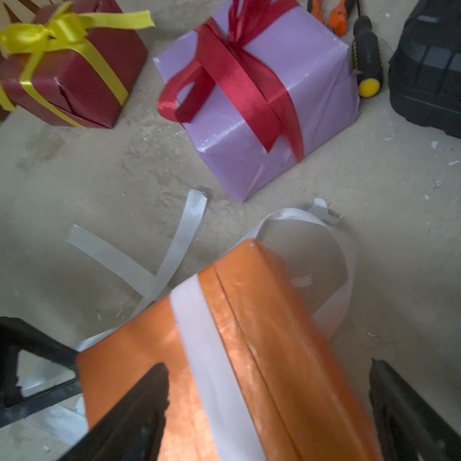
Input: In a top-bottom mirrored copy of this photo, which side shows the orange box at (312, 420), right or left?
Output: right
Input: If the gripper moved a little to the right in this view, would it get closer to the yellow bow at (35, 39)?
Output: no
